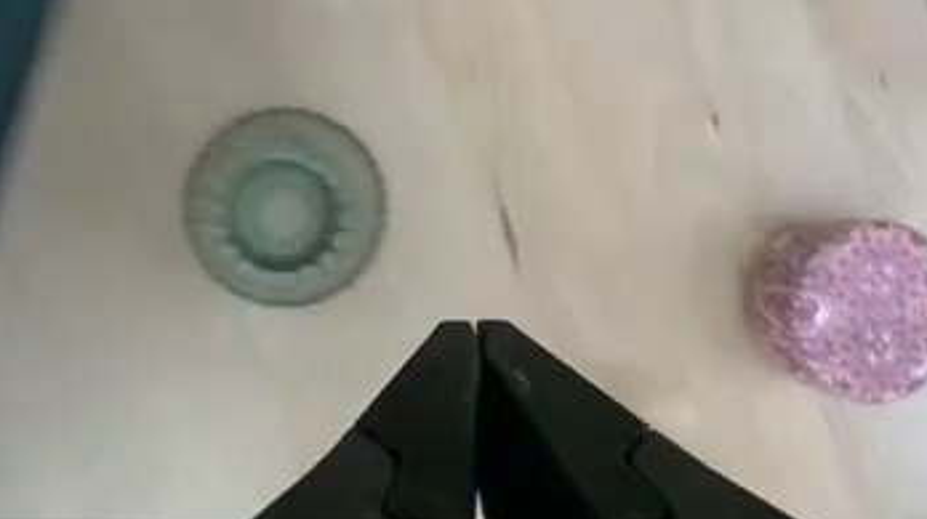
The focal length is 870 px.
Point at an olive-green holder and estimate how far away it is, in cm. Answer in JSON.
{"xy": [289, 200], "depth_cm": 30.0}
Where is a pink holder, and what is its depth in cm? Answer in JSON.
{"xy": [859, 307], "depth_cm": 29.8}
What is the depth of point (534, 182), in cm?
31.2
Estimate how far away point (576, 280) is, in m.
0.314
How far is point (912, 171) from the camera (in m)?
0.338
